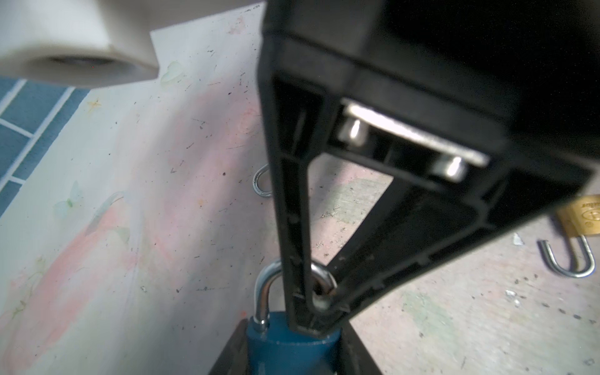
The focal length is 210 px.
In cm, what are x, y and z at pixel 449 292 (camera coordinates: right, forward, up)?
(9.5, 12.6, -4.9)

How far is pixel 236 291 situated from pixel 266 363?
0.086 m

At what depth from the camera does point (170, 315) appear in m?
0.171

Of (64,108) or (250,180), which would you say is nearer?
(250,180)

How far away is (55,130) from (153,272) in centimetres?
33.0

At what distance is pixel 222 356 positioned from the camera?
2.83 inches

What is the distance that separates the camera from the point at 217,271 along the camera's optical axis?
0.562 ft

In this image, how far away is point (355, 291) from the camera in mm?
67

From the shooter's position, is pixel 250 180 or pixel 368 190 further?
pixel 250 180

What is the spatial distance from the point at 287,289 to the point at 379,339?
9.7 cm

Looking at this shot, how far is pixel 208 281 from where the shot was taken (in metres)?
0.170

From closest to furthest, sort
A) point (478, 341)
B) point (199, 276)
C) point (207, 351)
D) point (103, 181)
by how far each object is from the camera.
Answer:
point (478, 341), point (207, 351), point (199, 276), point (103, 181)

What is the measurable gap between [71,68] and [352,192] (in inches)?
5.95

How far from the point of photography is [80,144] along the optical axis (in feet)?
0.939

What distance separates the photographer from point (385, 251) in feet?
0.217

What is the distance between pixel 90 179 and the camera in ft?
0.842

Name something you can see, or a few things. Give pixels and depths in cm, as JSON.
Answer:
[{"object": "blue padlock", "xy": [292, 347], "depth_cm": 7.9}]

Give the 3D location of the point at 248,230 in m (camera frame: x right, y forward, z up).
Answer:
(-0.036, 0.175, -0.020)
